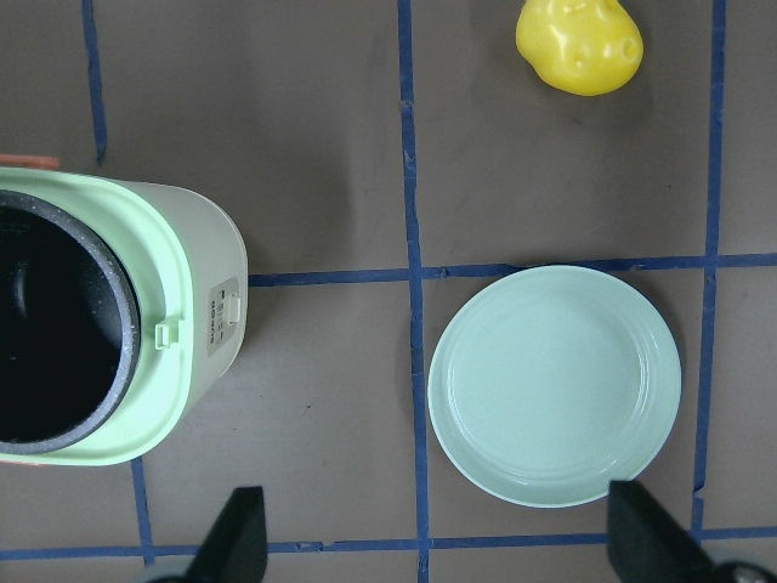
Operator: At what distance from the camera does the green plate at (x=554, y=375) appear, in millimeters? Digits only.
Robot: 462
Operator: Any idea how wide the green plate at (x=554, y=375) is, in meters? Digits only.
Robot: 0.202
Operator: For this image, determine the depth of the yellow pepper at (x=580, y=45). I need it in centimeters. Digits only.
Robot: 38.3
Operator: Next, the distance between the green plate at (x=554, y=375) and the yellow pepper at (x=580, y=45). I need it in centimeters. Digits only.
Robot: 25.1
